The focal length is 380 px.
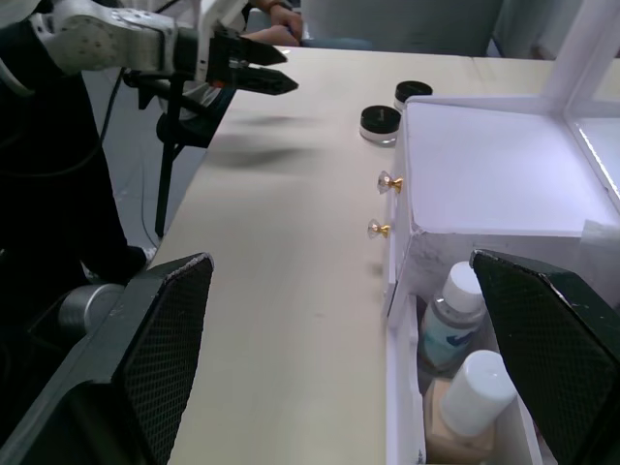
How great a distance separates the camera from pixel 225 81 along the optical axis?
16.80 inches

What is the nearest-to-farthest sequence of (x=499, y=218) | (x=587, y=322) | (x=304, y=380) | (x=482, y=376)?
1. (x=587, y=322)
2. (x=482, y=376)
3. (x=499, y=218)
4. (x=304, y=380)

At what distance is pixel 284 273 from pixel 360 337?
0.090 m

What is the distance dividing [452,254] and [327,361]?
12.9cm

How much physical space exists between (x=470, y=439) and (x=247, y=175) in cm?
34.5

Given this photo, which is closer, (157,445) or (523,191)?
(157,445)

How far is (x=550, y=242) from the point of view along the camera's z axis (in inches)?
8.34

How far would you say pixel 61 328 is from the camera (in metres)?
0.403

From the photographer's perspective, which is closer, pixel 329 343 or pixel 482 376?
pixel 482 376

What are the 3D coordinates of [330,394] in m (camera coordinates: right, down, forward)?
(0.014, 0.120, 0.275)

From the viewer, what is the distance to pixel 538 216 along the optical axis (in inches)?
9.06

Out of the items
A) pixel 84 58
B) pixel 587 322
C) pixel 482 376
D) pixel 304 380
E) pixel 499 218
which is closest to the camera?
pixel 587 322

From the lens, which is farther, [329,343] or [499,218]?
[329,343]

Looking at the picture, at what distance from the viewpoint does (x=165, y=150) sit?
1073mm

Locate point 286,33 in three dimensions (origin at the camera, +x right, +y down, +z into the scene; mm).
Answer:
(-54, -430, 831)

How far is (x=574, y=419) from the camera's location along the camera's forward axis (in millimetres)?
66

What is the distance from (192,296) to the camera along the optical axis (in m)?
0.085

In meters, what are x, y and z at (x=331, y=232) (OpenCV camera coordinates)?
(0.021, 0.003, 0.382)

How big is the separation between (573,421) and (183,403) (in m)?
0.073

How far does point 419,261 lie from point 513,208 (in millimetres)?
67

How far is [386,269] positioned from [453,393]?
0.488 feet

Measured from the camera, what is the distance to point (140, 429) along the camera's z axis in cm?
6.1

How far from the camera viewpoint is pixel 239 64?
16.72 inches
